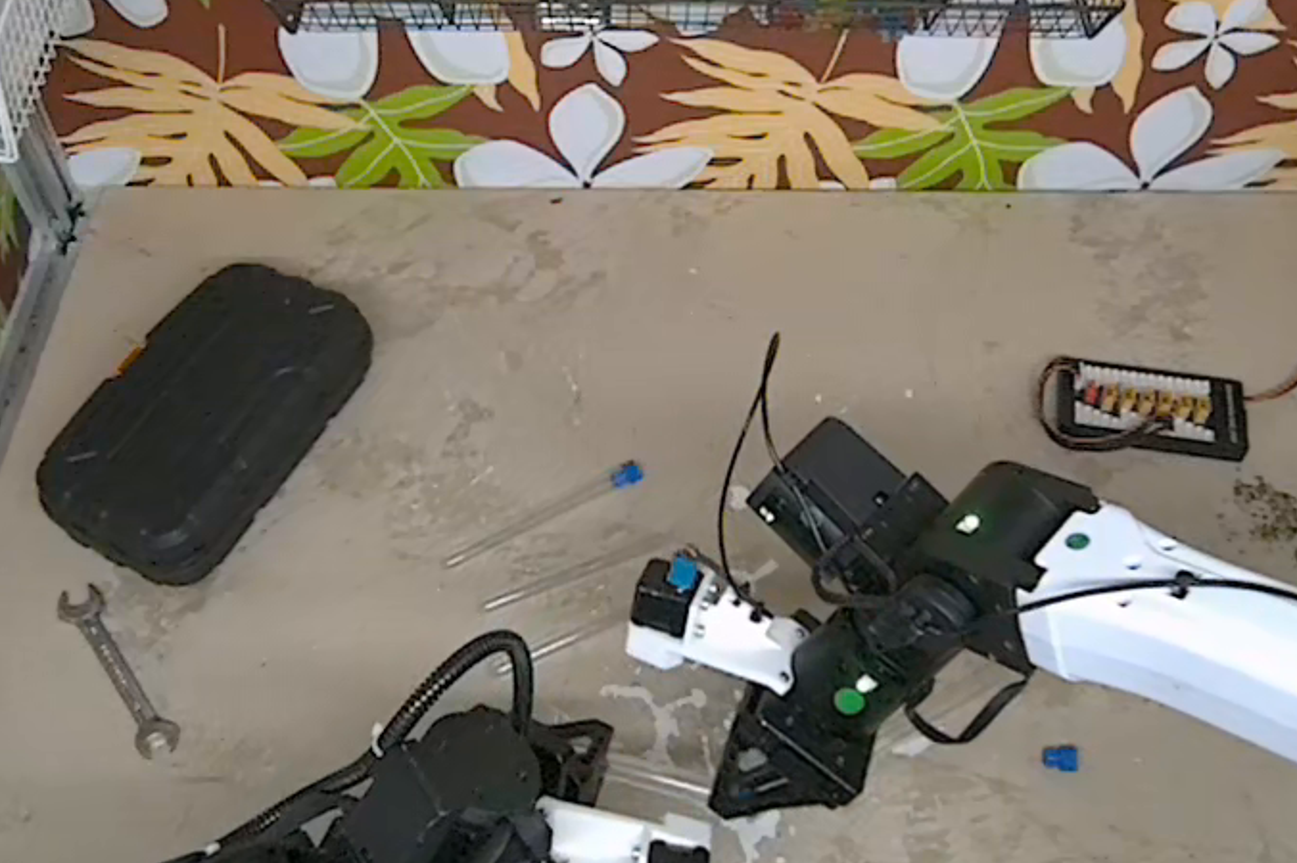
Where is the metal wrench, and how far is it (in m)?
(156, 737), 0.924 m
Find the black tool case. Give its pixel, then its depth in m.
(208, 422), 1.005 m
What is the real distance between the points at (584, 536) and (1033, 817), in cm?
35.7
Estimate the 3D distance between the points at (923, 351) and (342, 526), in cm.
47.3
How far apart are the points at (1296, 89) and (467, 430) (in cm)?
74.3
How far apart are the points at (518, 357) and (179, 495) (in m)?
0.285
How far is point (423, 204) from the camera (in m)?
1.231
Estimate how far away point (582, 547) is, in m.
1.016
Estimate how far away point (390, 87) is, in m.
1.185
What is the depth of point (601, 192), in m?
1.250
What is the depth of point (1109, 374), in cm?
109.1
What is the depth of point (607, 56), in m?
1.159
